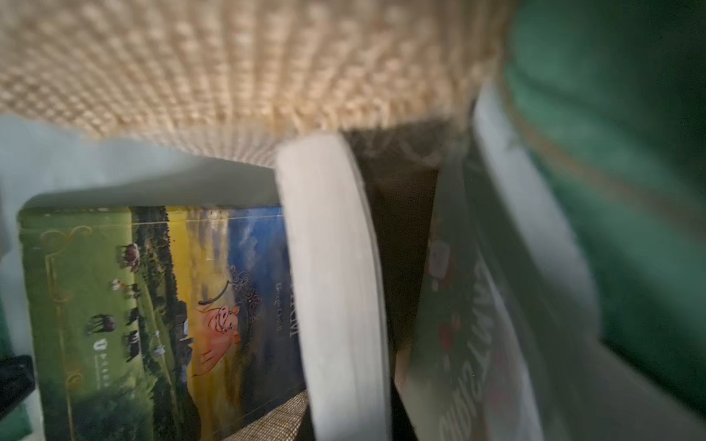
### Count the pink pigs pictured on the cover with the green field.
There is one pink pig on the cover.

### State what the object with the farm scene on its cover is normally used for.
Reading

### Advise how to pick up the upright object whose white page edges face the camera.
Grip it firmly across both covers so that the pages stay closed and don't bend.

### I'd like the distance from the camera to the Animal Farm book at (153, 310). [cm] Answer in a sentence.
The Animal Farm book at (153, 310) appears at a camera distance of 14.2 cm.

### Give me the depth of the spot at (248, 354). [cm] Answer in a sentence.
The camera sees the spot at (248, 354) at a depth of 18.2 cm.

